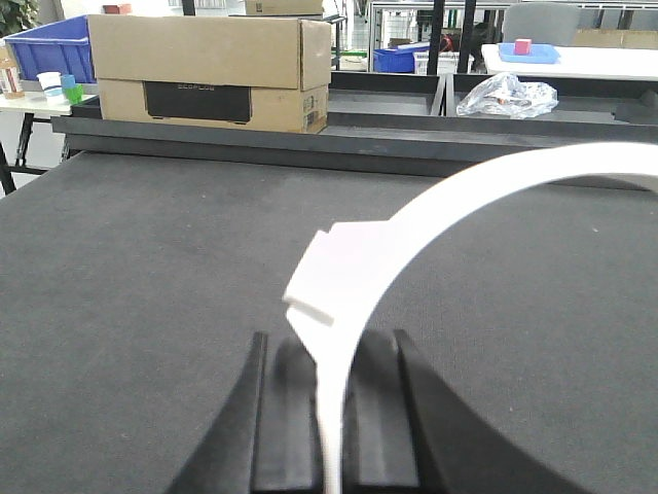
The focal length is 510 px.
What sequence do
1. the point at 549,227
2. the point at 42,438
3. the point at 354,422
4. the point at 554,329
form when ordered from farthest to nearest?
the point at 549,227 > the point at 554,329 > the point at 42,438 > the point at 354,422

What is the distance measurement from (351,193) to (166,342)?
0.504 m

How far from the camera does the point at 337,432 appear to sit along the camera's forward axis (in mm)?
85

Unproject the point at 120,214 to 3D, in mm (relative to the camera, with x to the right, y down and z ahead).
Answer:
(-382, -28, 944)

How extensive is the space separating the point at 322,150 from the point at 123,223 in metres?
0.432

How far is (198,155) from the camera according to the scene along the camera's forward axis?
1181mm

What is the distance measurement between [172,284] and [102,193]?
0.397 metres

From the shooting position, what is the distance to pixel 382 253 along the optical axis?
112 mm

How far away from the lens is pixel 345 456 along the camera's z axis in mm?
80

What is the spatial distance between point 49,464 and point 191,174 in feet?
2.390

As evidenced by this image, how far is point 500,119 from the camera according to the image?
120.1 centimetres

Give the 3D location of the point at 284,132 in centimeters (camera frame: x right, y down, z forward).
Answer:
(-9.5, -21.2, 110.4)

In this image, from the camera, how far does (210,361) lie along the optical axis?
1.877ft

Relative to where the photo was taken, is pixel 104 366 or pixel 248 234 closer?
pixel 104 366

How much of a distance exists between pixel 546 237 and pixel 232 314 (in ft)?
1.682

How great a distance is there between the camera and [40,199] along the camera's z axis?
101.6 centimetres

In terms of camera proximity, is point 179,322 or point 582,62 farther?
point 582,62

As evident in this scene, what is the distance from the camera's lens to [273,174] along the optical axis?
1.097 m

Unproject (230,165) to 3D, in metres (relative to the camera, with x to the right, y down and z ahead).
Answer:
(-0.219, -0.146, 1.147)

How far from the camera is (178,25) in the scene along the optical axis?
1081 mm

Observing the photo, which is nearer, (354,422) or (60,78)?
(354,422)

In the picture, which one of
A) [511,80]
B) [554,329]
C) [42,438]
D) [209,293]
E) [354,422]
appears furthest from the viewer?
[511,80]

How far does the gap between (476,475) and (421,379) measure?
0.026m
